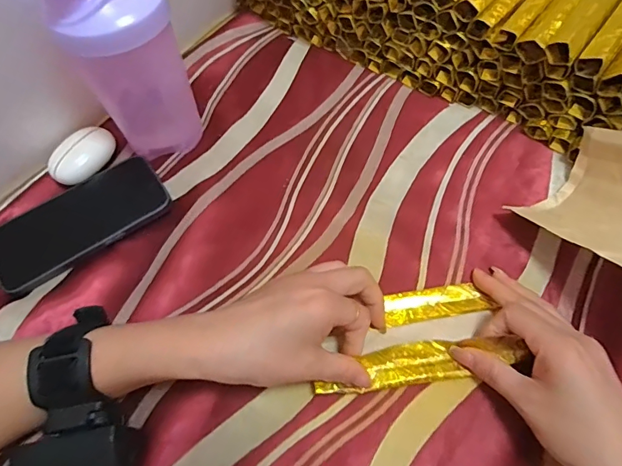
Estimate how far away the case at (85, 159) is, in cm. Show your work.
Edge pixels: (50, 176), (112, 134)
Physical span ≈ 7.0 cm
Apparent span = √((112 − 50)² + (176 − 134)²) = 75 px
Focal length ≈ 430 px
Distance from the camera = focal length × physical span ÷ apparent span = 430 × 7.0 ÷ 75 = 40.1 cm
